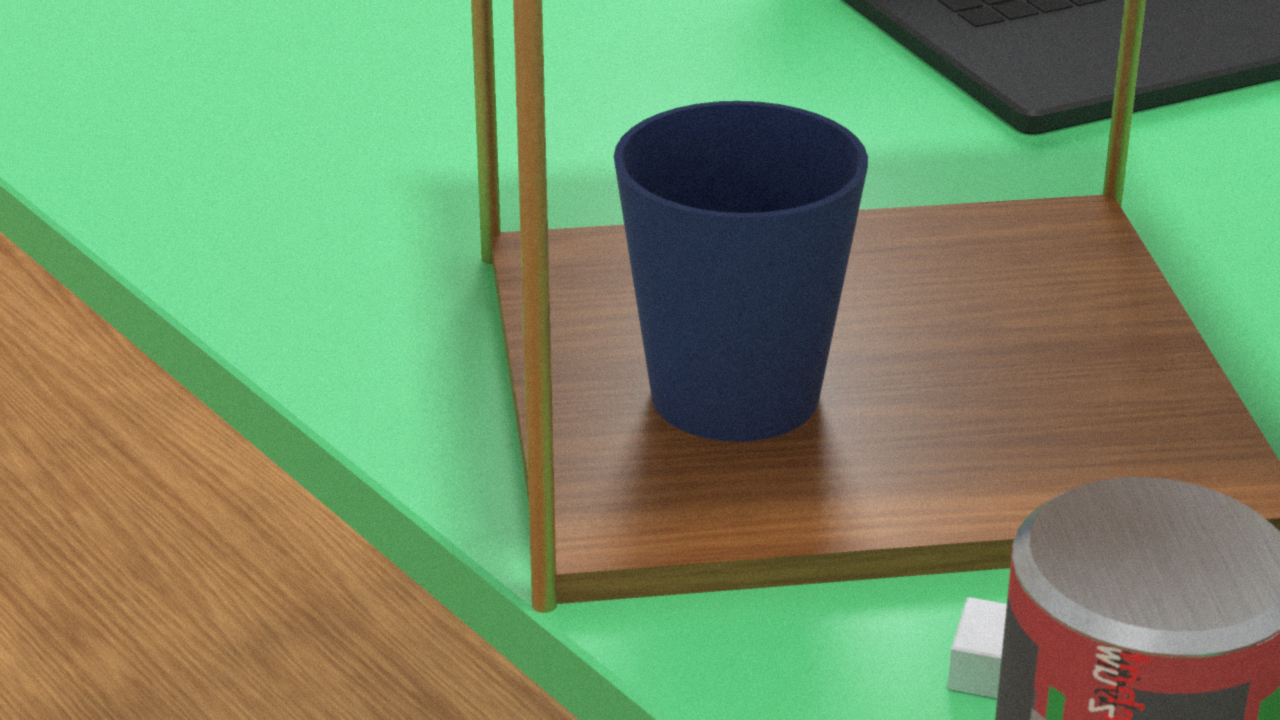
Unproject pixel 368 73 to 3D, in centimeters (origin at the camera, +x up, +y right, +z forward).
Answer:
(13.2, -12.5, 111.2)

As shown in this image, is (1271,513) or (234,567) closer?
(1271,513)

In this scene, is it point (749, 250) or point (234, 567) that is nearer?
point (749, 250)

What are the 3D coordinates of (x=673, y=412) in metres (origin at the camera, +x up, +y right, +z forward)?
(-0.018, 0.012, 0.836)

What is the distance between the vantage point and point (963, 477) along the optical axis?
0.813 m

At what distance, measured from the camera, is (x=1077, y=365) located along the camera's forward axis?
87.3 centimetres

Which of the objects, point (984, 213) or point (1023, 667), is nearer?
point (1023, 667)

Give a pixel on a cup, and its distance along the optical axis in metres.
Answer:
(738, 273), 0.785 metres

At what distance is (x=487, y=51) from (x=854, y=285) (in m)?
0.166

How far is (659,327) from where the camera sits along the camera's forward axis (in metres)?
0.815

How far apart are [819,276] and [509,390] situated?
142 mm

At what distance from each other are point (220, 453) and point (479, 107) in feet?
4.390

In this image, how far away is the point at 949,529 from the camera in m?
0.788

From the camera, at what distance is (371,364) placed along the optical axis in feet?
2.943

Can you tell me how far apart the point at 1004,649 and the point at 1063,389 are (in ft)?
0.800

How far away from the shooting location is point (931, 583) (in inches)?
30.82

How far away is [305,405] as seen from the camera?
2.865 ft

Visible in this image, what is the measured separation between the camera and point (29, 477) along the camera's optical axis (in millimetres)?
2178
